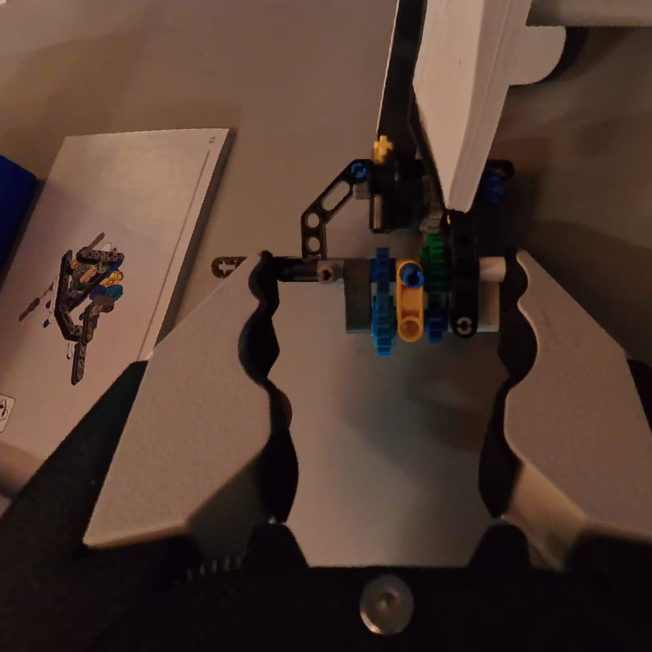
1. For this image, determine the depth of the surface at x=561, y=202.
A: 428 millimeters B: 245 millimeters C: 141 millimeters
C: 141 millimeters
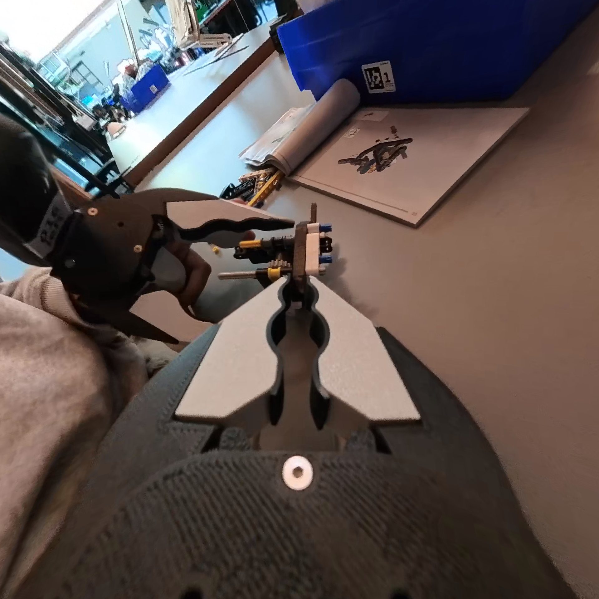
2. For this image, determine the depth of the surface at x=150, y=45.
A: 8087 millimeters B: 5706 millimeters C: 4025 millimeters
C: 4025 millimeters
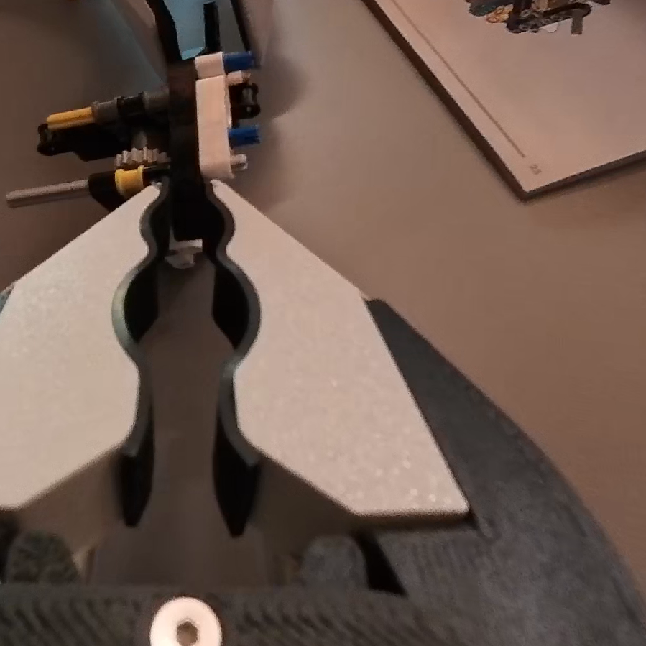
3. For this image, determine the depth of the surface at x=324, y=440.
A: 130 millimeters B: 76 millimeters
B: 76 millimeters
